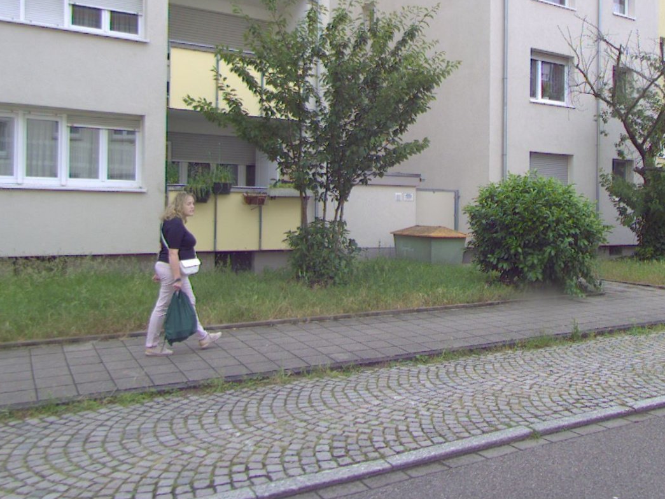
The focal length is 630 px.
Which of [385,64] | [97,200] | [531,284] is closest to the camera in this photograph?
[385,64]

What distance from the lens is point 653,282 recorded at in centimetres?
1214

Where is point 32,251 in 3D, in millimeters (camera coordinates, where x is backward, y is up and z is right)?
(-11517, -17, -5284)

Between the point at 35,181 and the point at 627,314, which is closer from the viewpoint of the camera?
the point at 627,314

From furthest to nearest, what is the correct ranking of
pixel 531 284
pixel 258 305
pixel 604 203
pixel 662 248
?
pixel 604 203
pixel 662 248
pixel 531 284
pixel 258 305

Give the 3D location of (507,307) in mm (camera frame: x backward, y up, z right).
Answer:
(-9211, -823, 2603)

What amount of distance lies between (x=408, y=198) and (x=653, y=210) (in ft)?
20.7

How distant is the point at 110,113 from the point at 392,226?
6.80 m

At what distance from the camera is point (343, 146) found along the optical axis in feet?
32.9

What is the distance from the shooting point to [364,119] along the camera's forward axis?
9763 millimetres

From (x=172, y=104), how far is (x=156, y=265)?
278 inches

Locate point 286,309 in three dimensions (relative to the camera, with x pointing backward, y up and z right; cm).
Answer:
(-859, -77, -60)

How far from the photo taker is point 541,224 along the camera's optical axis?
10.5m

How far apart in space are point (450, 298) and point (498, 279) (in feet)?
4.45

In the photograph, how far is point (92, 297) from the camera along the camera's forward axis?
8434 millimetres

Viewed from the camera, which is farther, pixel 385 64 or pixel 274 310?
pixel 385 64

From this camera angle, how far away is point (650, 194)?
48.4 ft

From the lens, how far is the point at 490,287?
10.2 m

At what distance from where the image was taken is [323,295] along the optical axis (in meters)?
9.42

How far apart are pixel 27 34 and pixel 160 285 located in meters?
7.38

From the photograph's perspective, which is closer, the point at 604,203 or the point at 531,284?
the point at 531,284

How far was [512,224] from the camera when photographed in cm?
1046

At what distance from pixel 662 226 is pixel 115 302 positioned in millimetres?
13634
